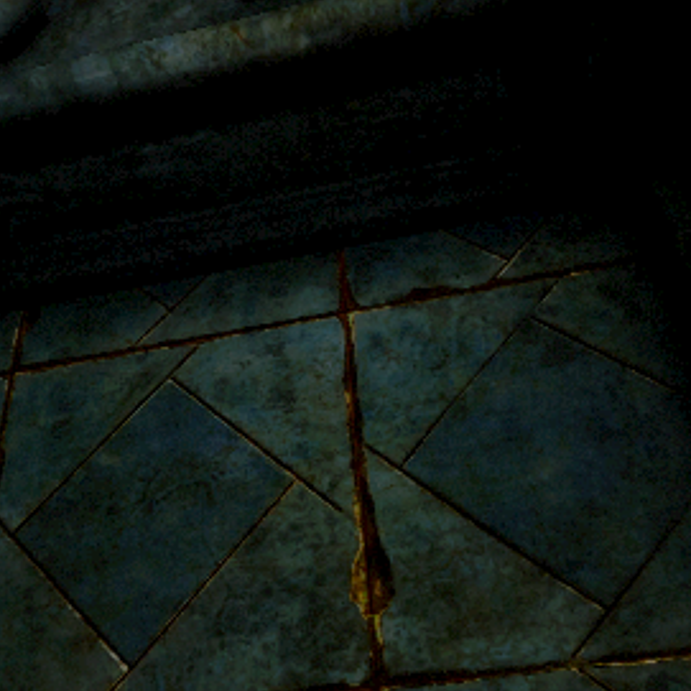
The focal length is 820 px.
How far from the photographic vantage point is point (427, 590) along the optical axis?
2.40 metres

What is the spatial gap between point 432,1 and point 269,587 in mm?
1863

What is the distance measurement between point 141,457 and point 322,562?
0.80m

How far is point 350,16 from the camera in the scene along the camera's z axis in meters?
2.56

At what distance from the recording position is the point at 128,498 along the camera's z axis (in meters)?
2.79

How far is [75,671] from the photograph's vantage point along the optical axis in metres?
2.46

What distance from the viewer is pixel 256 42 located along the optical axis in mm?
2606

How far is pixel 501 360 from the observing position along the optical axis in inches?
111

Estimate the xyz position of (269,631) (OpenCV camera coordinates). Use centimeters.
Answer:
(-23, 87, 242)

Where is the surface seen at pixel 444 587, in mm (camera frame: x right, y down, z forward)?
(295, 725, 2397)

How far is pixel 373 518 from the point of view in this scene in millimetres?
2572

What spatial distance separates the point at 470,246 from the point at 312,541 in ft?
4.27

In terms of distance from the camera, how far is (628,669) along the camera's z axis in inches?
85.4

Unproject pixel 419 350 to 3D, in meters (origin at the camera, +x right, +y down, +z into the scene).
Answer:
(0.26, 0.03, 2.92)

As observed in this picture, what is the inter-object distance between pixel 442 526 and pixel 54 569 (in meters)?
1.30

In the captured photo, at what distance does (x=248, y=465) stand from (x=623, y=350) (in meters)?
1.32

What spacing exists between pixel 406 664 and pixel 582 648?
489 mm

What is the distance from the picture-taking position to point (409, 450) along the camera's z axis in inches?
106
